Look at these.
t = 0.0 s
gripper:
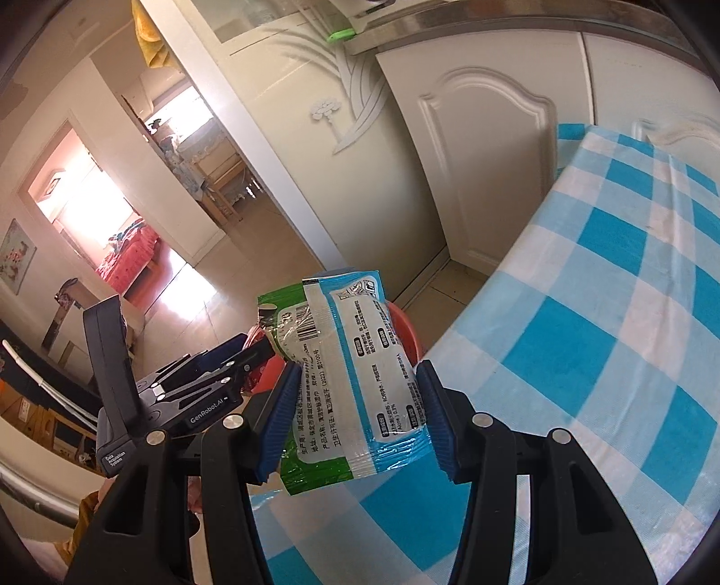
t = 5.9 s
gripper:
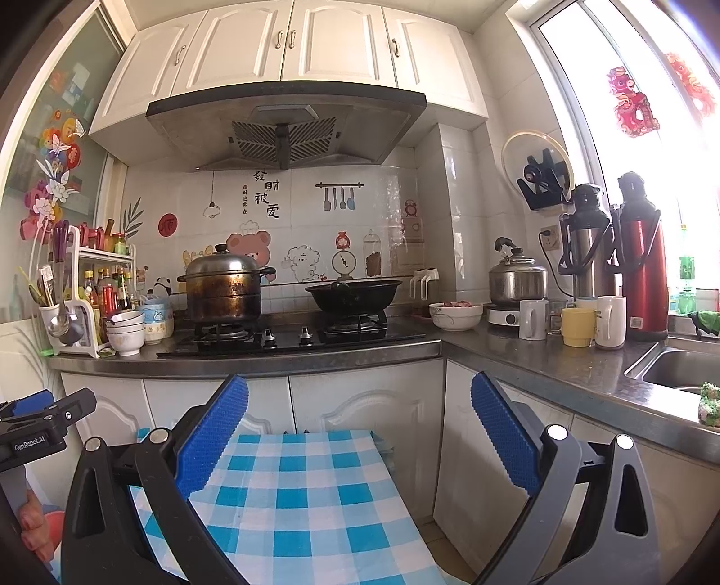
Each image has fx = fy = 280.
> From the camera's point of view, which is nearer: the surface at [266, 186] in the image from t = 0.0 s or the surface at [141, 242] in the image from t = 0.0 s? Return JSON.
{"value": "surface at [266, 186] in the image from t = 0.0 s"}
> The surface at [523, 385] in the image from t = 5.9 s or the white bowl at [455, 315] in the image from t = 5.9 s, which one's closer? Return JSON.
{"value": "surface at [523, 385] in the image from t = 5.9 s"}
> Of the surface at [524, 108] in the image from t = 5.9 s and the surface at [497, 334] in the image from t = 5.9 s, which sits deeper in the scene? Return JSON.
{"value": "surface at [524, 108] in the image from t = 5.9 s"}
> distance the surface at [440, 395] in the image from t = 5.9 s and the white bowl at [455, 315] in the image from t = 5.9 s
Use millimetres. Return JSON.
{"value_mm": 232}
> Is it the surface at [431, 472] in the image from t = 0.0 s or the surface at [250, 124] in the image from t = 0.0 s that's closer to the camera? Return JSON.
{"value": "surface at [431, 472] in the image from t = 0.0 s"}
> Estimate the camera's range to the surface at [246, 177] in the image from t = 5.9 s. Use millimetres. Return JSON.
{"value_mm": 1059}
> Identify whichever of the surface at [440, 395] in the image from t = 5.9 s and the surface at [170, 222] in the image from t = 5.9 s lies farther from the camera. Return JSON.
{"value": "surface at [170, 222] in the image from t = 5.9 s"}
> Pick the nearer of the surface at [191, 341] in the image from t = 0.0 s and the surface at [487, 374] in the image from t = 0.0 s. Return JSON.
{"value": "surface at [487, 374] in the image from t = 0.0 s"}
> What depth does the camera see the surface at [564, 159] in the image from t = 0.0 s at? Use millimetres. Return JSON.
{"value_mm": 249}
